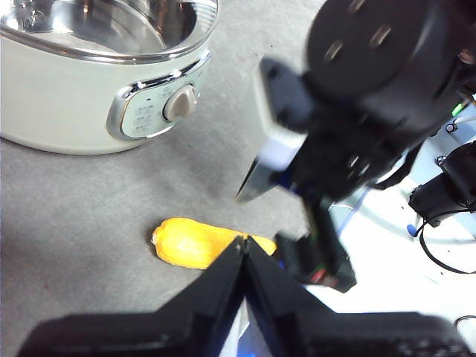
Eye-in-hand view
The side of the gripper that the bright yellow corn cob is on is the left.
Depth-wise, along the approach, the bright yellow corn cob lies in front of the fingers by 15.9cm.
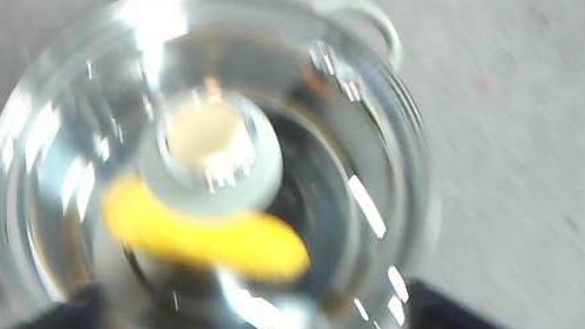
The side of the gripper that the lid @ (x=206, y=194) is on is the left.
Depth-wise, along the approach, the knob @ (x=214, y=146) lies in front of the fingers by 14.9cm.
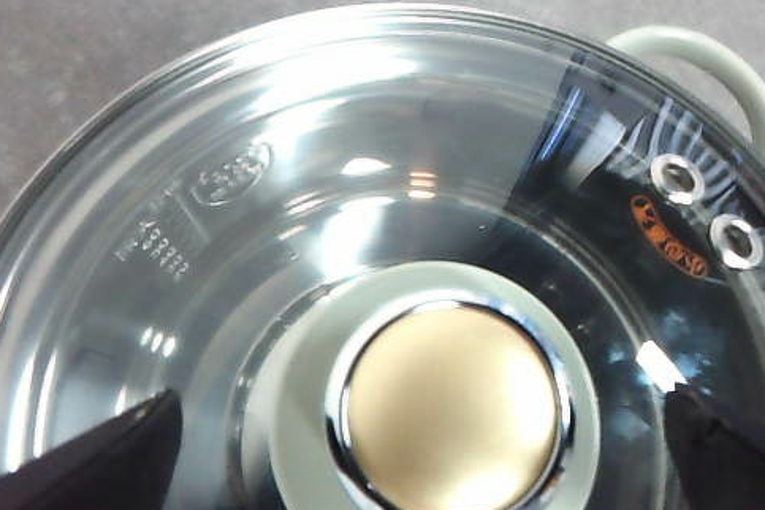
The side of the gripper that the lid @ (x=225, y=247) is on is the left.
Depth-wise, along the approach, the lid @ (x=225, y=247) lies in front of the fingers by 10.0cm.
